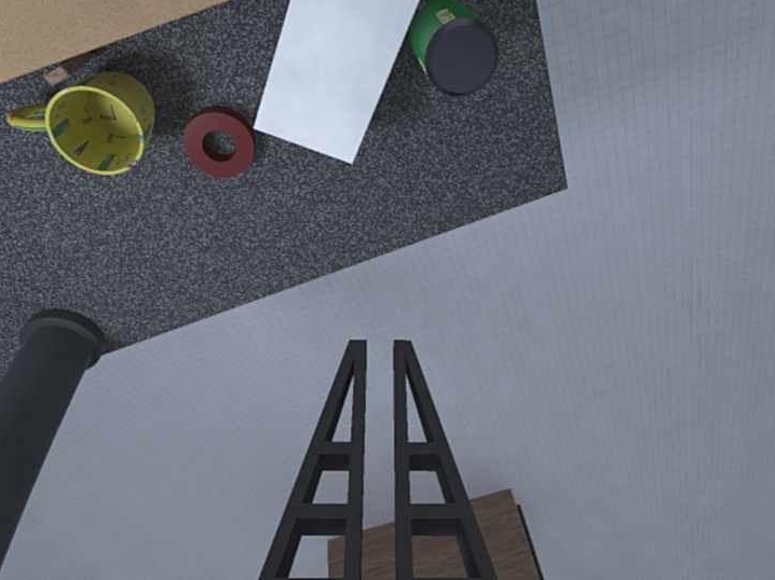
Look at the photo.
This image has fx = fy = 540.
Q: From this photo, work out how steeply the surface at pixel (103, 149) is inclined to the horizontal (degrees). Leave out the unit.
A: 84
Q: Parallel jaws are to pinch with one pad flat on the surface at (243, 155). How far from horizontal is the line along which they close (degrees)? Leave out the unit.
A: 90
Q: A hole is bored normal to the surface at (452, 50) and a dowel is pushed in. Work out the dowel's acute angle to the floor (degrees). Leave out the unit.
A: 90
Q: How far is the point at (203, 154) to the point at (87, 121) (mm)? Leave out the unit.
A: 104
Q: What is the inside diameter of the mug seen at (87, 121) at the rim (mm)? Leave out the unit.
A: 70
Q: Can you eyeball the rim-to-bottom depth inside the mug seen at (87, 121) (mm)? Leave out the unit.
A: 67
